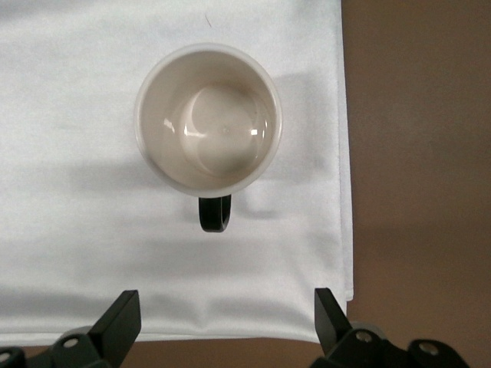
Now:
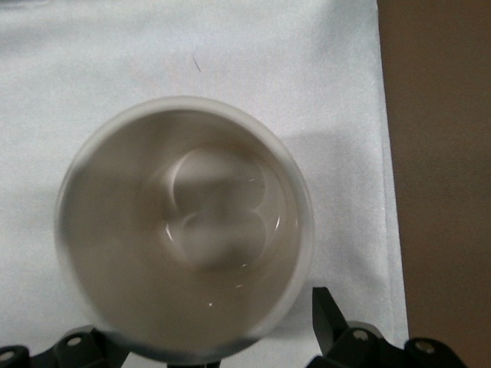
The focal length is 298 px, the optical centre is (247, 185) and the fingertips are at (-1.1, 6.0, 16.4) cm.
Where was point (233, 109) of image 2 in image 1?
[241, 52]
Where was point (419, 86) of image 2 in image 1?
[367, 38]
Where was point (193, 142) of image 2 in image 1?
[207, 80]
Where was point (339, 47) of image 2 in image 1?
[310, 10]
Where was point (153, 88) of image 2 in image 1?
[176, 39]
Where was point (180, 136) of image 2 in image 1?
[198, 74]
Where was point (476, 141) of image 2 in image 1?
[407, 80]
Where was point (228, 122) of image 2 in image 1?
[237, 62]
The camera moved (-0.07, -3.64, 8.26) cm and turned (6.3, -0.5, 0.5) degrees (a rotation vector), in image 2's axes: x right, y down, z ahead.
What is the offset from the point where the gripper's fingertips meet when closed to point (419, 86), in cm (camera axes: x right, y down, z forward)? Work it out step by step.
In image 1: (367, 38)
Lens distortion: small
Corrected for the turn = (367, 38) rotated by (-6.3, 0.5, -0.5) degrees = (363, 75)
Parallax in x = 363 - 419 = -56 px
Pixels from centre = 363 - 247 = 116 px
Depth = (focal length · move right - pixels from centre · move ahead) / parallax = (298 · (-0.07) - 116 · 8.26) / (-56) = (-20.86 - 958.16) / (-56) = -979.02 / (-56) = 17.5 cm
Right of the camera = (x - centre x) · depth / focal length = (419 - 247) · 17.5 / 298 = 10.1 cm
Down from the camera = (y - centre y) · depth / focal length = (86 - 185) · 17.5 / 298 = -5.8 cm
From the fingertips = (right, down, depth) - fingertips = (10.1, -5.8, 17.5) - (-1.1, 6.0, 16.4) = (11.2, -11.8, 1.1) cm
Is that point where the fingertips would close? no
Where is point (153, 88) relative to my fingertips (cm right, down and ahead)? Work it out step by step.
In image 1: (176, 39)
Lens distortion: small
Corrected for the turn = (176, 39) rotated by (-6.3, 0.5, -0.5) degrees = (181, 79)
Parallax in x = 181 - 153 = 28 px
Pixels from centre = 181 - 247 = -66 px
Depth = (focal length · move right - pixels from centre · move ahead) / parallax = (298 · (-0.07) - (-66) · 8.26) / 28 = (-20.86 - (-545.16)) / 28 = 524.3 / 28 = 18.7 cm
Right of the camera = (x - centre x) · depth / focal length = (153 - 247) · 18.7 / 298 = -5.9 cm
Down from the camera = (y - centre y) · depth / focal length = (88 - 185) · 18.7 / 298 = -6.1 cm
From the fingertips = (right, down, depth) - fingertips = (-5.9, -6.1, 18.7) - (-1.1, 6.0, 16.4) = (-4.8, -12.1, 2.3) cm
Is that point where the fingertips would close? no
